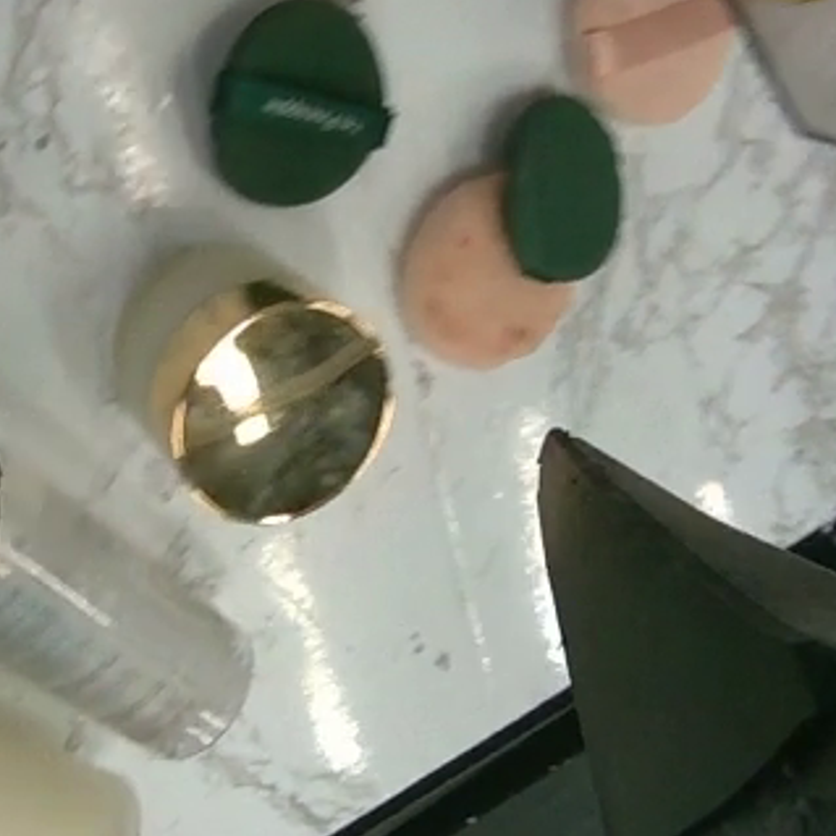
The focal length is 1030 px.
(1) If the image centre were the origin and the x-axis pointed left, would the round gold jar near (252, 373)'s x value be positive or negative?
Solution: positive
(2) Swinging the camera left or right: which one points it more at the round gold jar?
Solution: left
